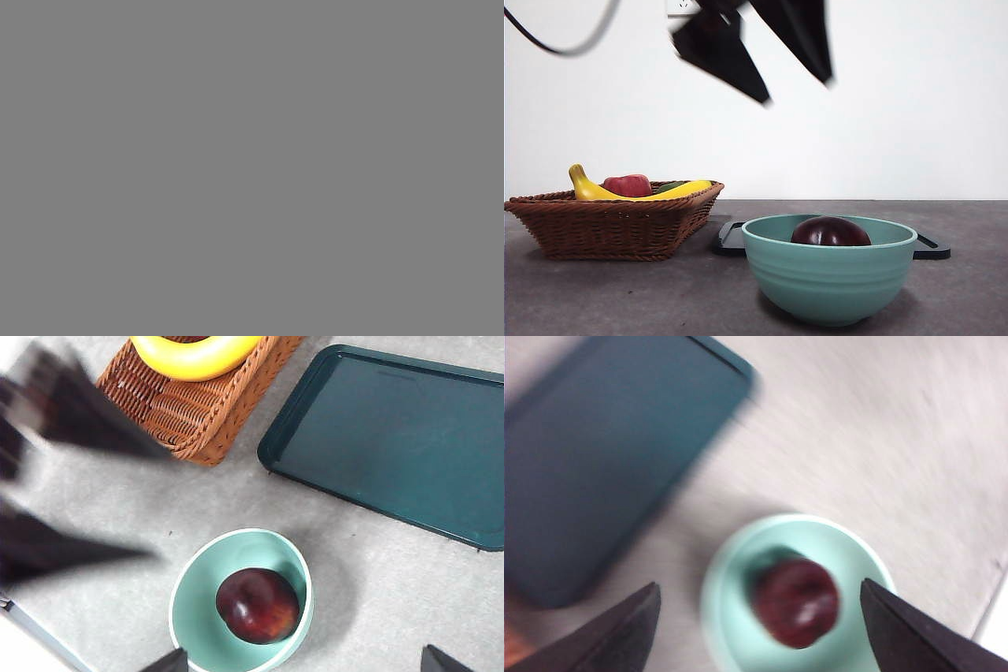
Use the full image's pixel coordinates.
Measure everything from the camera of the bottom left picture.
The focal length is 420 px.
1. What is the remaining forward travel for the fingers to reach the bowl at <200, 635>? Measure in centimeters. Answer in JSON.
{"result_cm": 18.4}
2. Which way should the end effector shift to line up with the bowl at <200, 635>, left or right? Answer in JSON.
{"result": "left"}
